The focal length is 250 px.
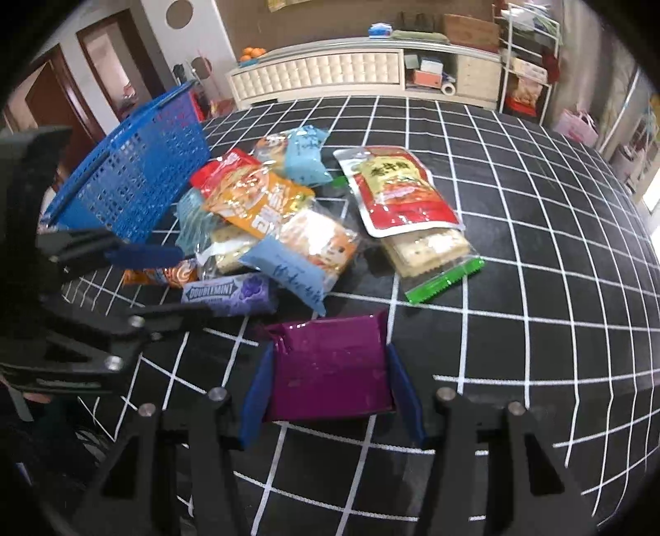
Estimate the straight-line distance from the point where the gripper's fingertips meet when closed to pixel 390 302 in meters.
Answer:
0.060

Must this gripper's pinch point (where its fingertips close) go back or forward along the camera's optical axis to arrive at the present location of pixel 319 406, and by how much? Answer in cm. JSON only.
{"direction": "back", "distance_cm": 2.0}

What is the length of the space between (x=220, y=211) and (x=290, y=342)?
13.2cm

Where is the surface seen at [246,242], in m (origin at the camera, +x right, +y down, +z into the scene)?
(-0.066, -0.031, 0.191)

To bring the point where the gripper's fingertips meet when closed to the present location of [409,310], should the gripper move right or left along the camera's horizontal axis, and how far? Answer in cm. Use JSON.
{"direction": "right", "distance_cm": 5.2}

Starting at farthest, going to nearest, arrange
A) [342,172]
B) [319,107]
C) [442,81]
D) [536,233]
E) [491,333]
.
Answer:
[442,81]
[319,107]
[342,172]
[536,233]
[491,333]

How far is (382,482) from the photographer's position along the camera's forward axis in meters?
0.112

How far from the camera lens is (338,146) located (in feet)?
0.891

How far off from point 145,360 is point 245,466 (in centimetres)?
13.0

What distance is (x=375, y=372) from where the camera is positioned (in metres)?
0.116

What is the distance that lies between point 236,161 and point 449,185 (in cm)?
21.5

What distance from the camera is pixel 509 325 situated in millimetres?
144

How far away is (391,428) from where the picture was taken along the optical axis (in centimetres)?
12.9

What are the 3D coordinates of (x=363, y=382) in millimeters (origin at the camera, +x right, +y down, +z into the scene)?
(16, 48, 114)

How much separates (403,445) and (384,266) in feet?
0.408

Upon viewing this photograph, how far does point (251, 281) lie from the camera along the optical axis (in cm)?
17.2

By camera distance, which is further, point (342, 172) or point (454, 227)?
point (342, 172)

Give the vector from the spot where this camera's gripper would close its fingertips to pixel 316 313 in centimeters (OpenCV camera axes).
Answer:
(-1.1, -1.4, 4.4)

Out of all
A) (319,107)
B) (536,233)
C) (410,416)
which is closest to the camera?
(410,416)

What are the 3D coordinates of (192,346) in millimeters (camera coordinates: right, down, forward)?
(-110, 52, 175)

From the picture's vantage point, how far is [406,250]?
16.9 centimetres

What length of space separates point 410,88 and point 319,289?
1.529 m

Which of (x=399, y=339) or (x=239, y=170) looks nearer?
(x=399, y=339)

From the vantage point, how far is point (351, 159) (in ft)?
0.748

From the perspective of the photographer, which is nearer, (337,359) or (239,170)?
(337,359)

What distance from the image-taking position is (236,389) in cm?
8.0

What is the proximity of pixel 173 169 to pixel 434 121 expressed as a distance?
14.11 inches
